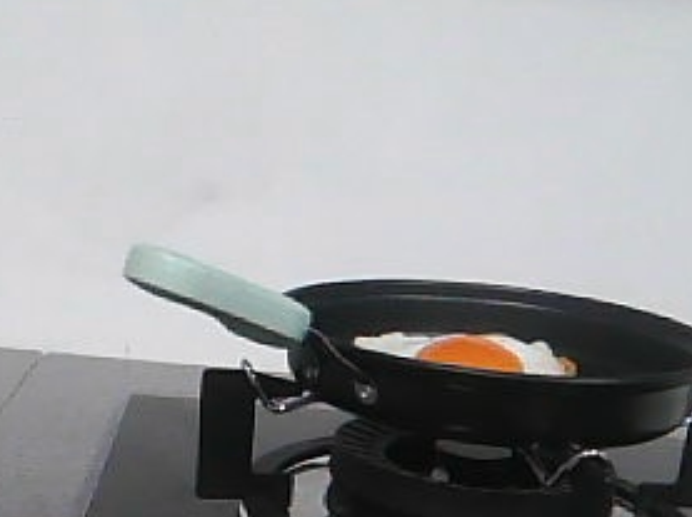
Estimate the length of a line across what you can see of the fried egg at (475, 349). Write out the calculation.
Actual span ≈ 8.0 cm
Edge pixels: (355, 339), (564, 358)
Span in pixels = √((564 − 355)² + (358 − 339)²) = 210 px
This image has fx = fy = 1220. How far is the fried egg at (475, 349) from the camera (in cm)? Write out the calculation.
Depth = focal length × actual span ÷ span in pixels = 1220 × 8.0 ÷ 210 = 46.5 cm
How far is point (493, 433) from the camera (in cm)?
38.8
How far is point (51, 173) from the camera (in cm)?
69.7
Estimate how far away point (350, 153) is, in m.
0.701
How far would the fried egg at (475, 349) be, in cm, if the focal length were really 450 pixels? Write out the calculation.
Depth = focal length × actual span ÷ span in pixels = 450 × 8.0 ÷ 210 = 17.1 cm
